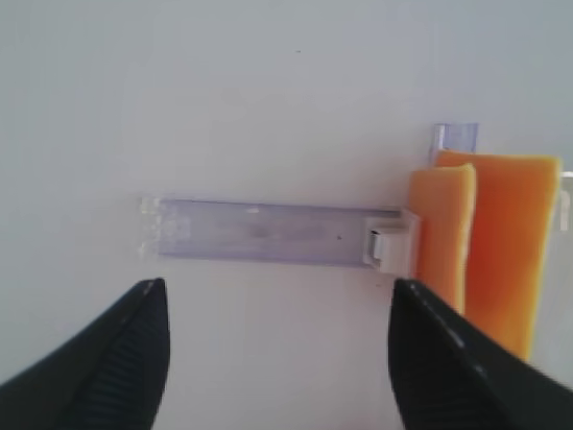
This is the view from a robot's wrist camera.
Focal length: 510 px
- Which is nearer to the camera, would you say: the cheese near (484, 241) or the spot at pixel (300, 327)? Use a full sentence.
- From the camera's viewpoint, the closer of the cheese near (484, 241) and the spot at pixel (300, 327) is the cheese near (484, 241).
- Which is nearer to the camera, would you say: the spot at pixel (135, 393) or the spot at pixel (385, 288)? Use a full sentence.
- From the camera's viewpoint, the closer of the spot at pixel (135, 393) and the spot at pixel (385, 288) is the spot at pixel (135, 393).
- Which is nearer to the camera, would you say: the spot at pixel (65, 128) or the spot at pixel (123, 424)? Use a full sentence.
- From the camera's viewpoint, the closer of the spot at pixel (65, 128) and the spot at pixel (123, 424) is the spot at pixel (123, 424).
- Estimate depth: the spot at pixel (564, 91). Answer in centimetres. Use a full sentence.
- Measured from the camera, the spot at pixel (564, 91) is 28.7 cm away.
